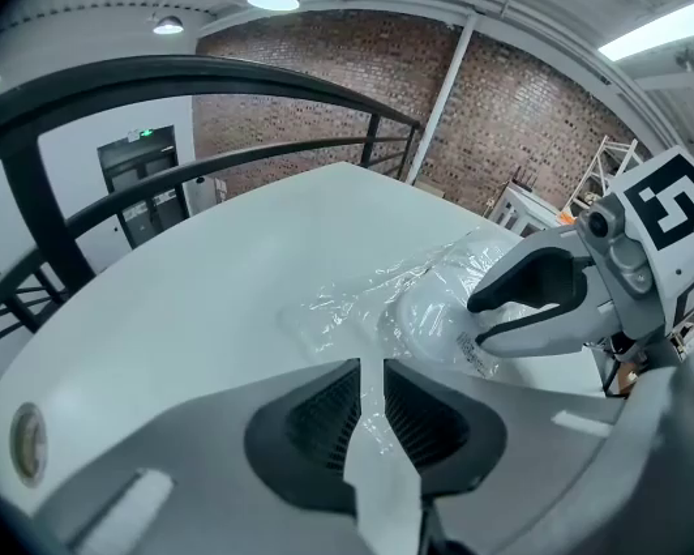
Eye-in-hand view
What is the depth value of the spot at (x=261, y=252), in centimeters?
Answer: 20.2 centimeters.
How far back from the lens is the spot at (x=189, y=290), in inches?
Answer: 6.0 inches.
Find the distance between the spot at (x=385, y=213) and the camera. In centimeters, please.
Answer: 32.3 centimeters.
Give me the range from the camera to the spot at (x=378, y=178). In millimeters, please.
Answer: 463 millimeters.
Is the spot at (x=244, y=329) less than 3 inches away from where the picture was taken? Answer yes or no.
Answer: No.
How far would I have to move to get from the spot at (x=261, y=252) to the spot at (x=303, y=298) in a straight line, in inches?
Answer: 2.9 inches.
